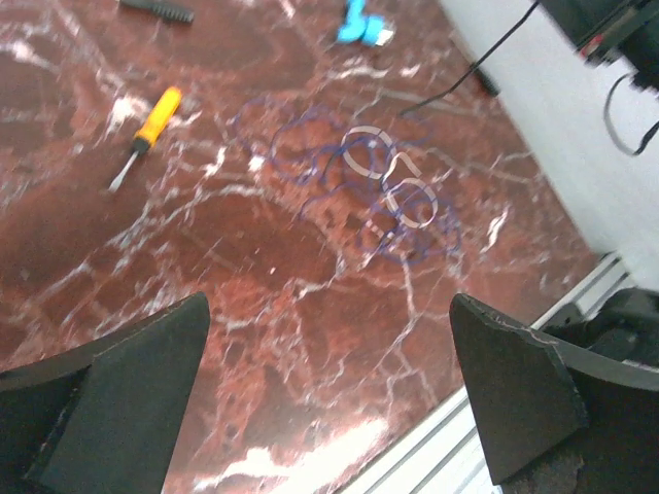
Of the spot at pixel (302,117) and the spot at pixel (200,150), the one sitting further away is the spot at pixel (302,117).
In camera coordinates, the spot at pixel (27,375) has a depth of 7.3 cm.
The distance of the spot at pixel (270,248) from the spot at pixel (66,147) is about 20.1 cm.
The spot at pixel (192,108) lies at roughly 42.4 cm from the camera.
